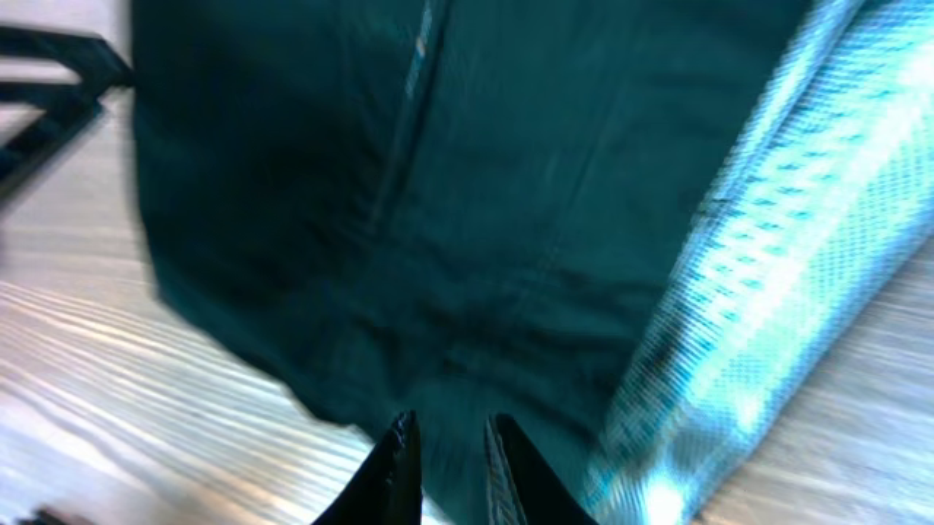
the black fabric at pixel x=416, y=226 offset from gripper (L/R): left: 2.1 cm
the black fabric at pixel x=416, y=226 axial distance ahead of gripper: 12.0 cm
